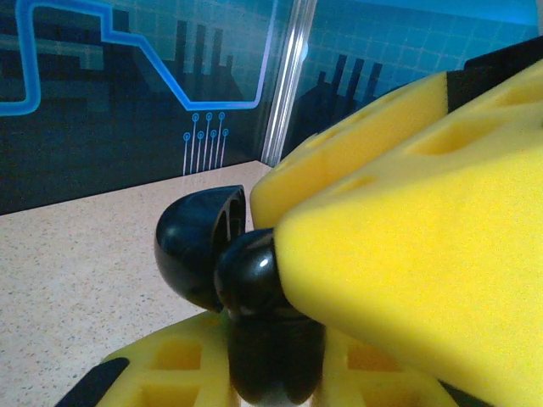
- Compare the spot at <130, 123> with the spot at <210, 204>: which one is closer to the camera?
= spot at <210, 204>
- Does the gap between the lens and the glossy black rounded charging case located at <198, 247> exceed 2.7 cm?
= Yes.
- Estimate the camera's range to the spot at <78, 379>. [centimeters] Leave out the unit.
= 28.8
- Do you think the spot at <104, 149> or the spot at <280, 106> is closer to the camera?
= spot at <104, 149>
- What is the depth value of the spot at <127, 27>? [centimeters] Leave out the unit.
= 50.0
